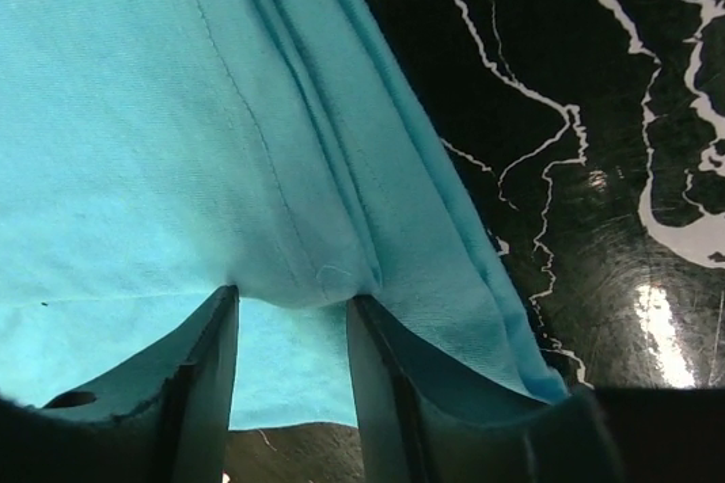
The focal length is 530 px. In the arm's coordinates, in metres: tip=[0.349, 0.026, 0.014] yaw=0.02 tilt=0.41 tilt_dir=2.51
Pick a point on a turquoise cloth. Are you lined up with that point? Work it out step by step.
Turquoise cloth: pixel (133, 106)
Where the gripper would land: (294, 294)
Gap right in the picture ≈ -0.042 m
Gap up in the picture ≈ 0.051 m
Picture right, in the arm's axes = (cos(yaw), sin(yaw)) = (cos(0.02), sin(0.02)) = (1.000, 0.020)
Picture up, in the arm's axes = (-sin(yaw), cos(yaw)) = (-0.020, 1.000)
Move = gap right * picture right + gap up * picture up = -0.042 * (1.000, 0.020) + 0.051 * (-0.020, 1.000) = (-0.043, 0.050) m
Goal = tip + move = (0.349, 0.026) + (-0.043, 0.050) = (0.306, 0.076) m
Distance to move = sqrt((-0.043)^2 + 0.050^2) = 0.066 m
Lined up (within 0.02 m)? 0.066 >= 0.02, so no
